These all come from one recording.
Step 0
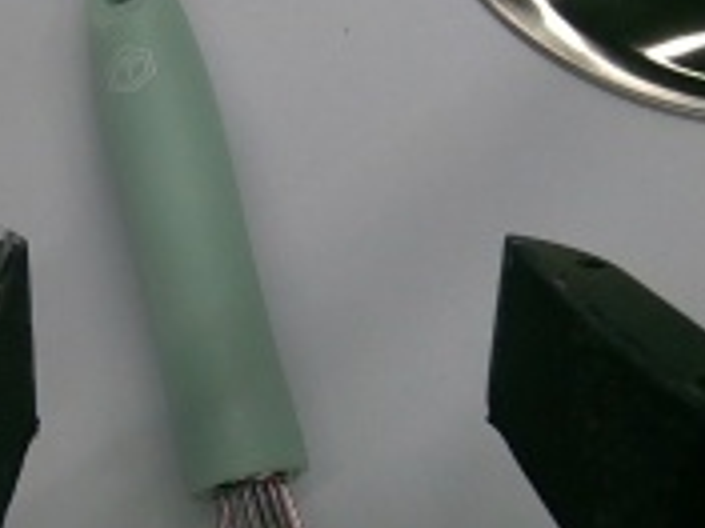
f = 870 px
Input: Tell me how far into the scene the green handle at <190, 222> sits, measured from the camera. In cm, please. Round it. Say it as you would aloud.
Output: sixteen centimetres
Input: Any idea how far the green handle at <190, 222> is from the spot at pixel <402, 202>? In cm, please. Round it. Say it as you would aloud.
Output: five centimetres
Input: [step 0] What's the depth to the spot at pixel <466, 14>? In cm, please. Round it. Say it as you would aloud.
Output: twenty-one centimetres
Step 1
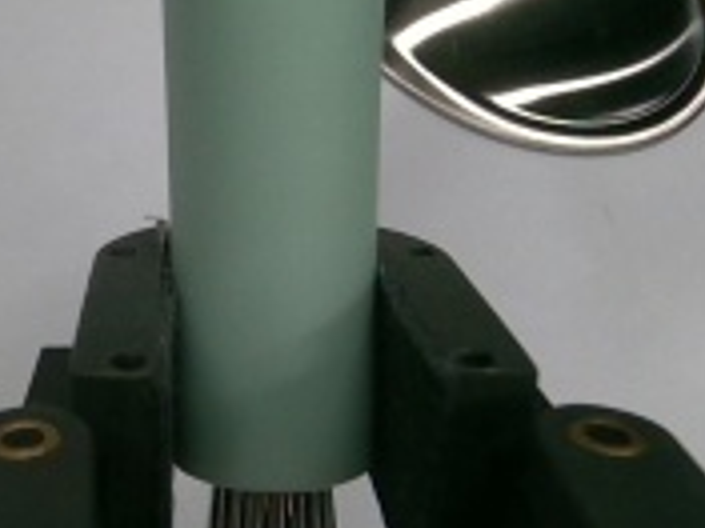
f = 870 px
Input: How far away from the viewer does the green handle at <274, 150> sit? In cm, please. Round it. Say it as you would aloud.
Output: eight centimetres
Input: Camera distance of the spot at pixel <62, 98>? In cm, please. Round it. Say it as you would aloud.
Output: twenty-two centimetres
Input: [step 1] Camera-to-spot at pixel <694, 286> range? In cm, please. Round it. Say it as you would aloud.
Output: twenty-six centimetres
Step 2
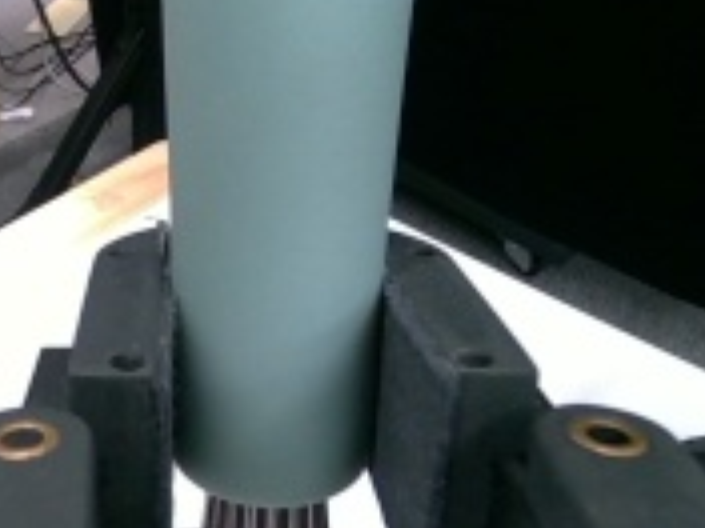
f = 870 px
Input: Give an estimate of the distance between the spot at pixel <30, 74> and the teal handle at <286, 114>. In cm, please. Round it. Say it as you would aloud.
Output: one hundred ninety-five centimetres
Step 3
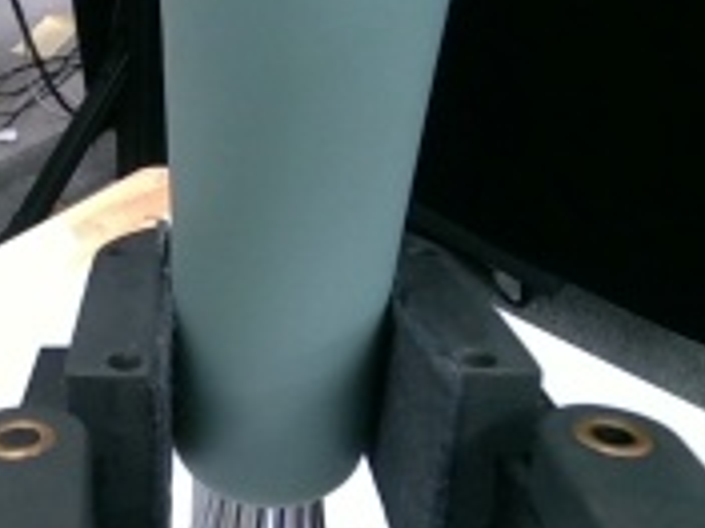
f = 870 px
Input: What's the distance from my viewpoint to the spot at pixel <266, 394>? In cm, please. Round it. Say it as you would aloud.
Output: nine centimetres
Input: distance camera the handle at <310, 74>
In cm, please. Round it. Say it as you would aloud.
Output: seven centimetres
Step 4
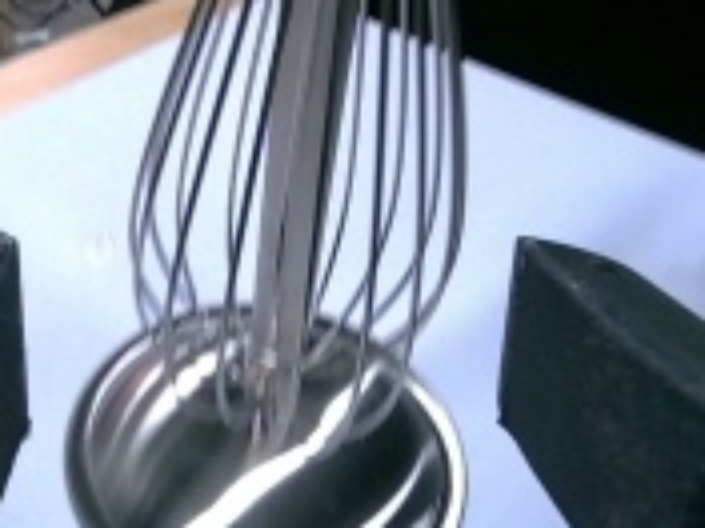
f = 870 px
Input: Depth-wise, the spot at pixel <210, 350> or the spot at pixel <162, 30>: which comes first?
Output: the spot at pixel <210, 350>
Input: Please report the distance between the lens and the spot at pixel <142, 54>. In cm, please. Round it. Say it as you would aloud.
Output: fifty-three centimetres
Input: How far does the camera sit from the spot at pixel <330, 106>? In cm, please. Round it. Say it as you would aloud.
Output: twenty-one centimetres
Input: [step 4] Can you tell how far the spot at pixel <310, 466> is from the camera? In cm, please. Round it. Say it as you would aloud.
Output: thirty-two centimetres
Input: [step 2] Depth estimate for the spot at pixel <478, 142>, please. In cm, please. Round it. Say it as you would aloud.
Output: one hundred nine centimetres
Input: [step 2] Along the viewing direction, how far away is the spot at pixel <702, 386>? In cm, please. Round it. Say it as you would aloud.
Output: fifty-three centimetres
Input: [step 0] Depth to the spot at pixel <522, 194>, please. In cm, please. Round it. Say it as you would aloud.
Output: twenty centimetres
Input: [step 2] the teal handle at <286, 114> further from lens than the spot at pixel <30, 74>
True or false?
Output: false
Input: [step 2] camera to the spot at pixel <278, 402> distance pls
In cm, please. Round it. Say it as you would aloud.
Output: nine centimetres
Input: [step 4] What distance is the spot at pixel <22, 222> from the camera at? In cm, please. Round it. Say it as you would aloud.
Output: forty centimetres
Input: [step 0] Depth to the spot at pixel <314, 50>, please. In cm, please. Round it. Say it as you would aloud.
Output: twenty centimetres
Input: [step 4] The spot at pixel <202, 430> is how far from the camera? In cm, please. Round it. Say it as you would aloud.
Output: thirty-two centimetres
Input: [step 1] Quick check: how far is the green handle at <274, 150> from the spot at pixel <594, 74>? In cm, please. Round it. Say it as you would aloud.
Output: twenty-two centimetres
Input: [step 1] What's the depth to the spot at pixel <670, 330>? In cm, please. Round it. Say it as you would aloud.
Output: twenty-five centimetres
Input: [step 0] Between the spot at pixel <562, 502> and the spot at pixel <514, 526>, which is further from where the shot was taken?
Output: the spot at pixel <514, 526>
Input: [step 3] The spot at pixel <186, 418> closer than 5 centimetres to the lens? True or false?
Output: false
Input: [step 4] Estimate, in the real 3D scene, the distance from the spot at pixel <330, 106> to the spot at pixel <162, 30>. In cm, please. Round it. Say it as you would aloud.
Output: forty-one centimetres
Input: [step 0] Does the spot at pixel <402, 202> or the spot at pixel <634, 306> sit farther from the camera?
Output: the spot at pixel <402, 202>
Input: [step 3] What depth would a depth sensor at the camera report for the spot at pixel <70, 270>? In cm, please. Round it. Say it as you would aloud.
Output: fifty-three centimetres
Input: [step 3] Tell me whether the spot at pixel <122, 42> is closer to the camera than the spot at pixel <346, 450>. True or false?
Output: false
